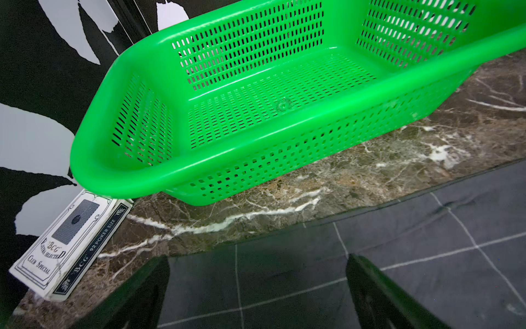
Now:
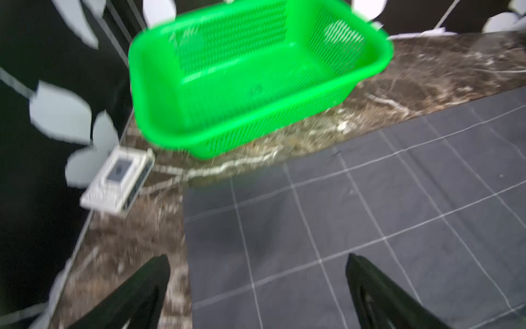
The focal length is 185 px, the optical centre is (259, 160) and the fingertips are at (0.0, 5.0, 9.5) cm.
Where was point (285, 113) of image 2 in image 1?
[327, 132]
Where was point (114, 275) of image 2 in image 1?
out of view
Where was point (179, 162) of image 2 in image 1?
[163, 210]
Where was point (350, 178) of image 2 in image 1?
[492, 267]
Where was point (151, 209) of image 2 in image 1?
[102, 294]
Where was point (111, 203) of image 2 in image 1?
[42, 280]
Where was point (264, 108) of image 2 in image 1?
[287, 122]
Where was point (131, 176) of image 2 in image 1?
[86, 234]
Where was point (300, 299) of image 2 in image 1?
out of view
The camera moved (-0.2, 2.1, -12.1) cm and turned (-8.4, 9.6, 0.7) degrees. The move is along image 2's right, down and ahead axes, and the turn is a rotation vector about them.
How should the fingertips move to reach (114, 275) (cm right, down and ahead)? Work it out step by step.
In image 1: out of view, so can't triangulate
Depth ≈ 23.1 cm
Right of the camera ≈ -18.2 cm
Down from the camera ≈ 13.5 cm
Offset = (right, down, depth) - fingertips = (-18.2, 13.5, 23.1) - (0.0, 5.0, 9.5) = (-18.2, 8.5, 13.6) cm
Between the fingers? no
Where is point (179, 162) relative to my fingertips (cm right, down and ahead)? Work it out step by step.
In image 1: (163, 210)
Lens distortion: small
Without the rotation = (163, 210) rotated by (8.4, -9.6, -0.7) degrees = (124, 187)
Parallax in x = 124 - 179 = -55 px
Pixels from centre = 124 - 259 = -135 px
Depth = (focal length · move right - pixels from centre · move ahead) / parallax = (185 · (-0.2) - (-135) · (-12.1)) / (-55) = (-37 - 1633.5) / (-55) = -1670.5 / (-55) = 30.4 cm
Right of the camera = (x - centre x) · depth / focal length = (179 - 259) · 30.4 / 185 = -13.1 cm
Down from the camera = (y - centre y) · depth / focal length = (162 - 160) · 30.4 / 185 = 0.3 cm
Offset = (right, down, depth) - fingertips = (-13.1, 0.3, 30.4) - (0.0, 5.0, 9.5) = (-13.1, -4.7, 20.9) cm
Between the fingers? no
